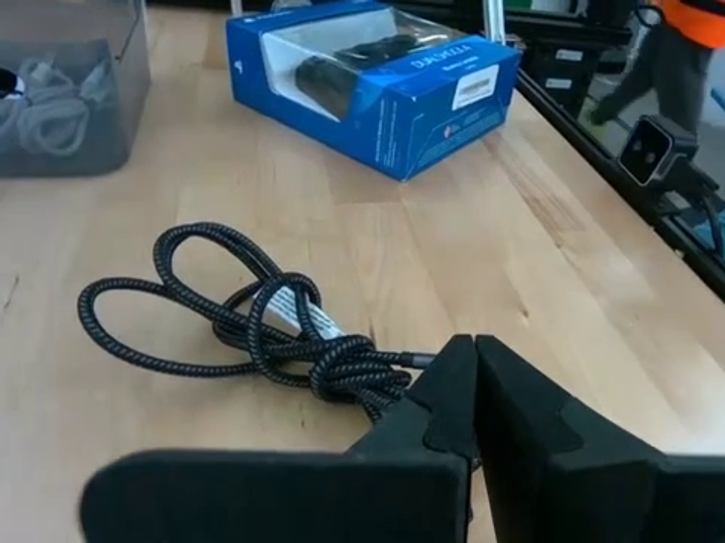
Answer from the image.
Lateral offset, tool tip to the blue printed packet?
Left by 4.5 cm
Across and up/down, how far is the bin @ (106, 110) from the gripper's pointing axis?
Left by 20.5 cm, up by 4.9 cm
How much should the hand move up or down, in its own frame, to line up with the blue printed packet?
Up by 6.8 cm
